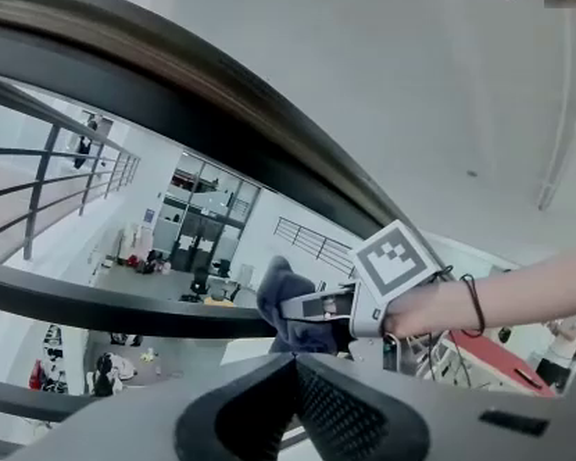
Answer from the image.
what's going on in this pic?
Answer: A hand works a second gripper with a square black-and-white marker on it, holding dark blue fabric by a black railing above a large open indoor space.
How far away does the handrail located at (192, 85) sit from the point where this was shot? Answer in cm.
Answer: The distance from the camera to the handrail located at (192, 85) is 13.3 cm.
distance camera the spot at (368, 247)
Answer in cm.
Answer: The spot at (368, 247) has a depth from the camera of 20.5 cm.
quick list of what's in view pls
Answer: gripper jaws, marker tag, hand, dark blue fabric, railings, glass doors
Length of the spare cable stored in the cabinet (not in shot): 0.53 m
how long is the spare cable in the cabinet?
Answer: The spare cable is 0.53 m long.
If you measured from the camera, would the spot at (153, 214) or the point located at (278, 296) be closer?
Answer: Comparing the spot at (153, 214) and the point located at (278, 296), the smaller distance from the camera belongs to the point located at (278, 296).
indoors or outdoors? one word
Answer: Indoors
